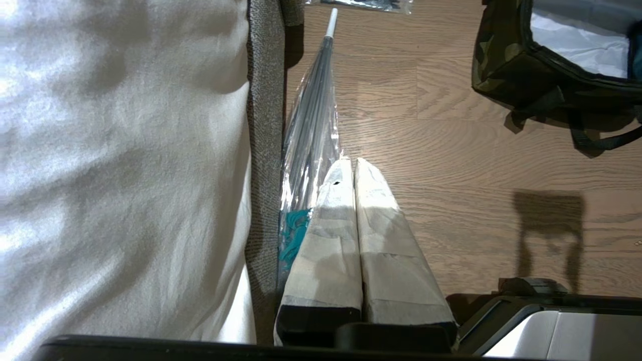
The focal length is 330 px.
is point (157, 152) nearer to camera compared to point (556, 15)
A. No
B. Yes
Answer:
B.
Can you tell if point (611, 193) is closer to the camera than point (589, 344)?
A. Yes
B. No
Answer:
B.
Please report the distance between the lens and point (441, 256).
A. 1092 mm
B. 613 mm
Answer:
B.
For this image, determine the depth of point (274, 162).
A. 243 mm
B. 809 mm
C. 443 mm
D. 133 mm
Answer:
C.
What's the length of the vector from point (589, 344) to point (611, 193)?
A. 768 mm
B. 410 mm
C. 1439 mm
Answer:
B.
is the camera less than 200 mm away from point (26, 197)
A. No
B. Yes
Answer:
B.
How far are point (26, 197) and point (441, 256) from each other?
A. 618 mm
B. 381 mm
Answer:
A.
